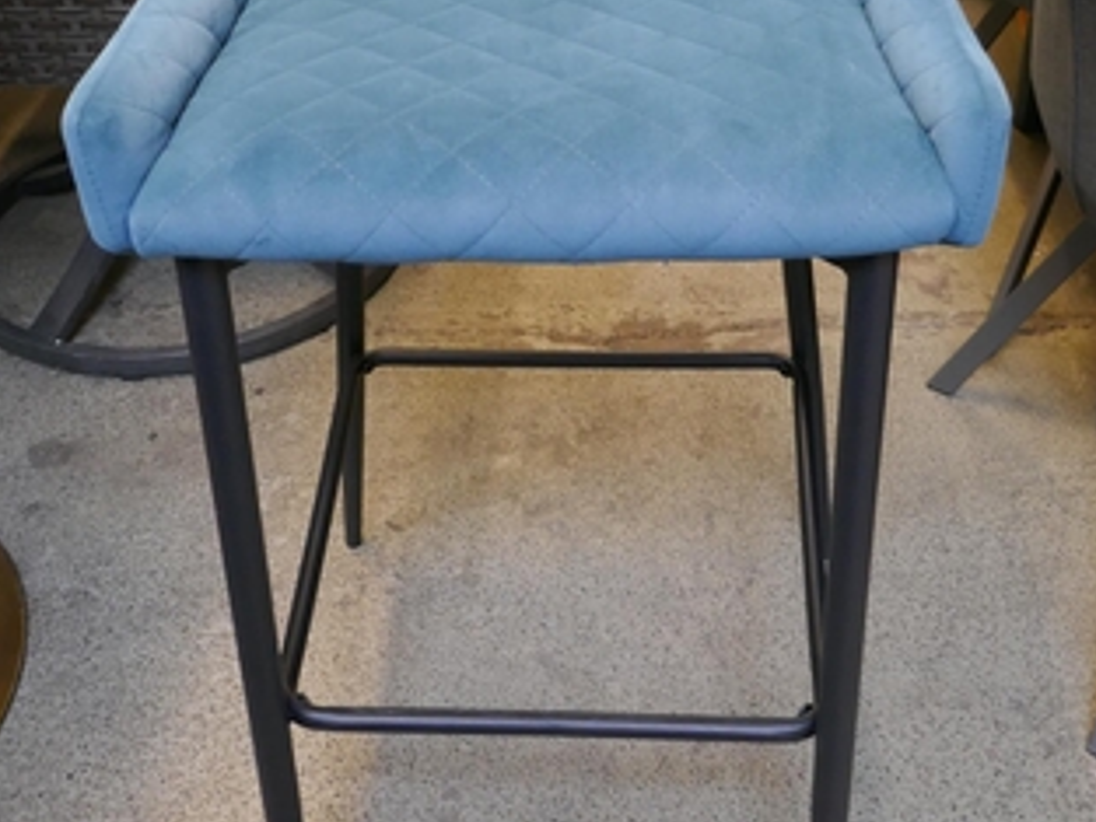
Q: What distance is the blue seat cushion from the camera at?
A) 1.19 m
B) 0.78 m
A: A
